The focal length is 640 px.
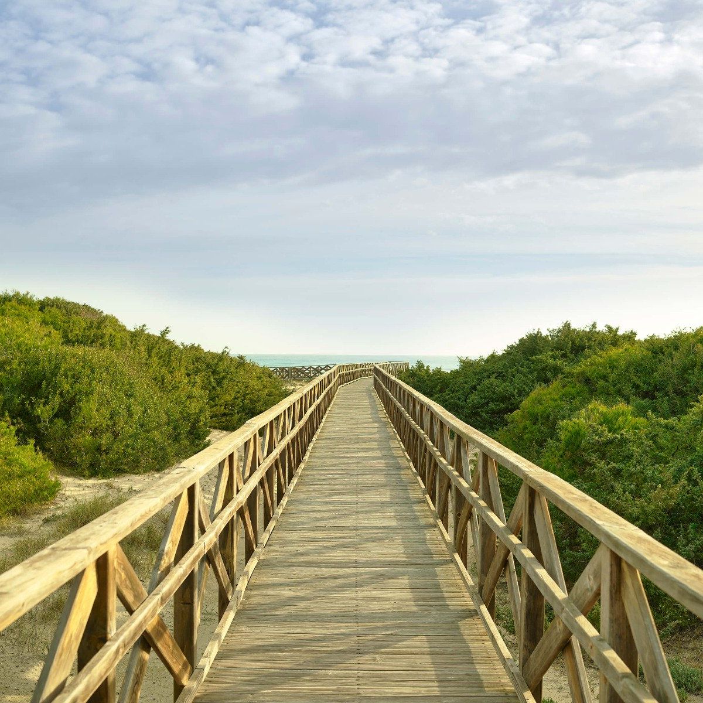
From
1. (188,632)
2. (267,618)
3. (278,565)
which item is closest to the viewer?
(188,632)

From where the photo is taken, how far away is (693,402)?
9.45 meters

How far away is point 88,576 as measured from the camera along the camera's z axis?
220 centimetres

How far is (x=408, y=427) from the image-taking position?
11336 mm

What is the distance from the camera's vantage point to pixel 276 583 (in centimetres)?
495

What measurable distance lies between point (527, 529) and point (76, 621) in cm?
227

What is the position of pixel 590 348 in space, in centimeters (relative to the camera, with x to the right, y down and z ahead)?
(668, -9, 1784)

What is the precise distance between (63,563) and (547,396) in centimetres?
1242

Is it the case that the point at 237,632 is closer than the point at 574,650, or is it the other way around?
the point at 574,650

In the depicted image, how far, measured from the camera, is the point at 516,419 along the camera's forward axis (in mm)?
13234

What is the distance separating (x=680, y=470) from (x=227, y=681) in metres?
6.62

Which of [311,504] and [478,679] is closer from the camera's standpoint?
[478,679]

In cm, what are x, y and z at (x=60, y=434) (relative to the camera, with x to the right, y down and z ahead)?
(-508, 145, 1110)

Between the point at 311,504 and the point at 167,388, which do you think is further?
the point at 167,388

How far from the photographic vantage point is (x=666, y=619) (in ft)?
21.1

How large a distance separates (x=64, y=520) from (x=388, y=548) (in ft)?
15.7

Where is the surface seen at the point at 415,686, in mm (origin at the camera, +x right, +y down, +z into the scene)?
(343, 1807, 3439)

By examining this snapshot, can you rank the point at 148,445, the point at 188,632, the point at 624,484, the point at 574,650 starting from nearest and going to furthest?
the point at 574,650, the point at 188,632, the point at 624,484, the point at 148,445

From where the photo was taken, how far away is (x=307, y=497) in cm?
807

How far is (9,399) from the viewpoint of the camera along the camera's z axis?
37.1 feet

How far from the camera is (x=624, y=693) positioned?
2.10m

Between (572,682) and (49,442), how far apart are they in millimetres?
10349

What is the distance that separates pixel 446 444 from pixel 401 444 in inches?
234
